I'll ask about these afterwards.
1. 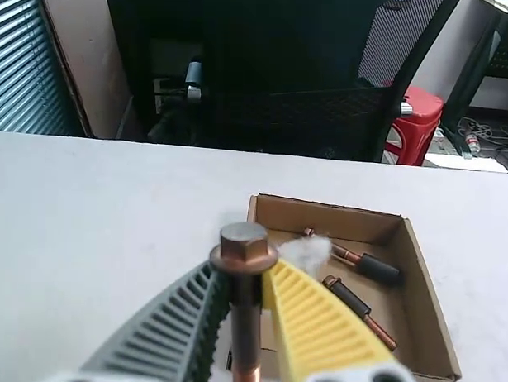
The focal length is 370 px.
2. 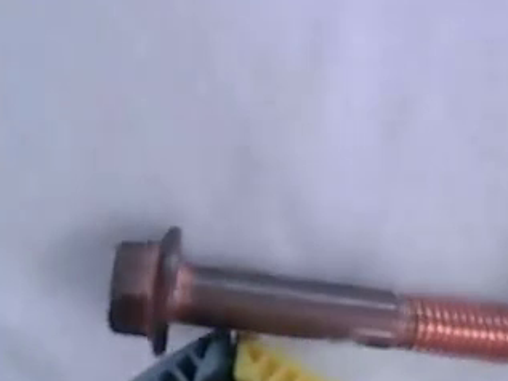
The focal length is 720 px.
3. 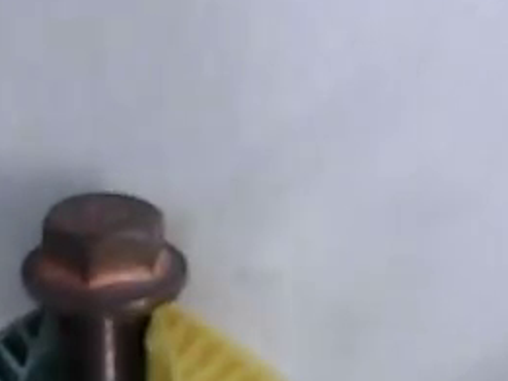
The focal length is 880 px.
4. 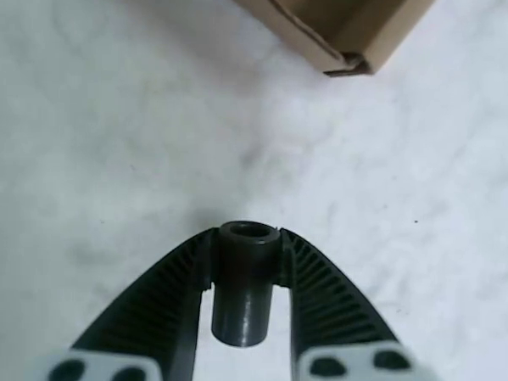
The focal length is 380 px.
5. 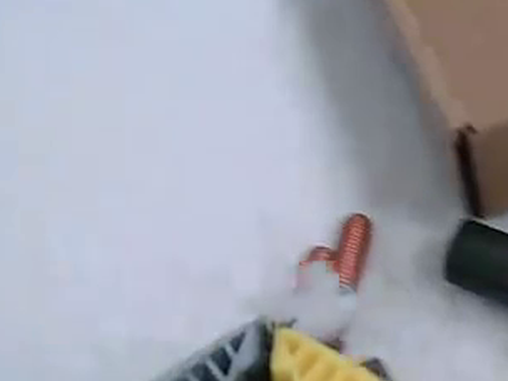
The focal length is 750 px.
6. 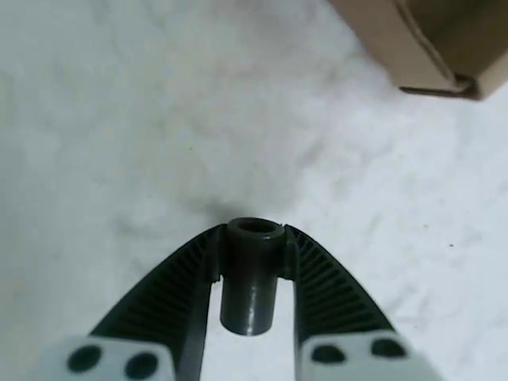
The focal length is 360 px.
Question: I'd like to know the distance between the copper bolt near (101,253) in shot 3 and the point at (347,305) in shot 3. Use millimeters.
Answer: 39 millimetres

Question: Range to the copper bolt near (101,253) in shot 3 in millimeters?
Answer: 111 millimetres

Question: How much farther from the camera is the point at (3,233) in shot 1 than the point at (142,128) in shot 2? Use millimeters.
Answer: 241 millimetres

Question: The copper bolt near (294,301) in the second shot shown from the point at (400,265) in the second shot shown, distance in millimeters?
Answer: 20 millimetres

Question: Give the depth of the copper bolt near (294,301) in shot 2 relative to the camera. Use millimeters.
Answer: 122 millimetres

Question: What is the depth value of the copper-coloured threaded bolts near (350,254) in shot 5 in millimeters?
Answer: 222 millimetres

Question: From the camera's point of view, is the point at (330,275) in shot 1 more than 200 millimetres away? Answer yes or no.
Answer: Yes

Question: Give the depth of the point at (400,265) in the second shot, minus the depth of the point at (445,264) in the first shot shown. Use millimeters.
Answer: -229 millimetres

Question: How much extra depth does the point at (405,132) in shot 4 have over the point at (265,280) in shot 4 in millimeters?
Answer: 24 millimetres

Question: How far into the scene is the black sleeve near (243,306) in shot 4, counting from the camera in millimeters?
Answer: 119 millimetres

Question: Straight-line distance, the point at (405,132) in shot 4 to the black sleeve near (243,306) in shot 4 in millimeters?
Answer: 87 millimetres

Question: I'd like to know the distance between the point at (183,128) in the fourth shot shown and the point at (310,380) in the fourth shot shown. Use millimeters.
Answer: 96 millimetres

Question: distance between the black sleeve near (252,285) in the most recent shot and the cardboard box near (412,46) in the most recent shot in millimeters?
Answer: 84 millimetres

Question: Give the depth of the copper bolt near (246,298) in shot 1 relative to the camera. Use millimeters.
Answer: 122 millimetres

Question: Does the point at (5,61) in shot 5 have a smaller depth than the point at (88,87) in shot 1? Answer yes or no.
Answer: Yes

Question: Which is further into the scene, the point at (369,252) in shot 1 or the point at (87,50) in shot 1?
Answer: The point at (87,50) in shot 1

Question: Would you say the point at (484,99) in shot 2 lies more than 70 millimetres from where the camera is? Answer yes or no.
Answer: Yes

